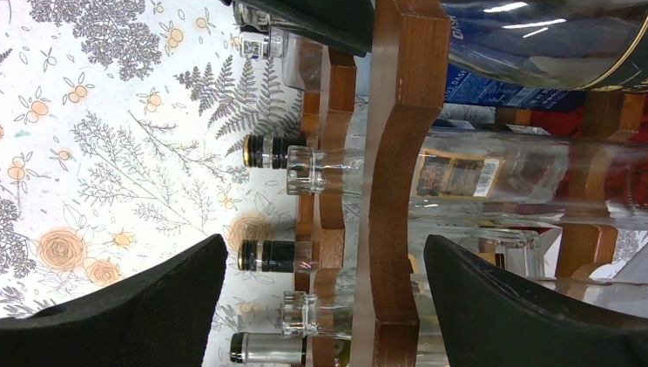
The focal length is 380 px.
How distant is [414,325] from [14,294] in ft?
1.290

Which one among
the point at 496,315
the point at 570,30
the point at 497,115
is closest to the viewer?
the point at 496,315

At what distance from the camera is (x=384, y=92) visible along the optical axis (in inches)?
4.91

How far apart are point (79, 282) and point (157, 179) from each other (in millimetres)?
124

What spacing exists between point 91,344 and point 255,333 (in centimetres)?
32.5

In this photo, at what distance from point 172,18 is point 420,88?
0.978 ft

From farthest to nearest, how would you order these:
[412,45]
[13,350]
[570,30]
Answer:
[570,30]
[412,45]
[13,350]

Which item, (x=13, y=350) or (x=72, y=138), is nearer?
(x=13, y=350)

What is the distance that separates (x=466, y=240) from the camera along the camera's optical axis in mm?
347

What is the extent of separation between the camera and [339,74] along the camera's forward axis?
8.55 inches

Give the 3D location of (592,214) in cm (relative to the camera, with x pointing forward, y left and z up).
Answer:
(26.0, -18.9, -2.1)

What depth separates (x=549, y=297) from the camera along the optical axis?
0.265 ft

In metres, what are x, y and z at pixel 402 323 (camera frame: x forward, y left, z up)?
(0.123, -0.026, -0.047)

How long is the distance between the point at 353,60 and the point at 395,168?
111 mm

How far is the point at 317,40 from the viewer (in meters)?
0.204

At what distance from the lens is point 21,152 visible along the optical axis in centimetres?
33.0

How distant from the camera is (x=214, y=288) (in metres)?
0.131

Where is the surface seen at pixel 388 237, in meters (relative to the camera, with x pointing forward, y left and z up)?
(0.135, -0.023, -0.020)

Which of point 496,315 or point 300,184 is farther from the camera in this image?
point 300,184

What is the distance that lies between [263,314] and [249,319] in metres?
0.015

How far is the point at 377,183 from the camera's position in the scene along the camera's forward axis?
13.2 centimetres

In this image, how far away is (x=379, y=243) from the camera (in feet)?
0.441
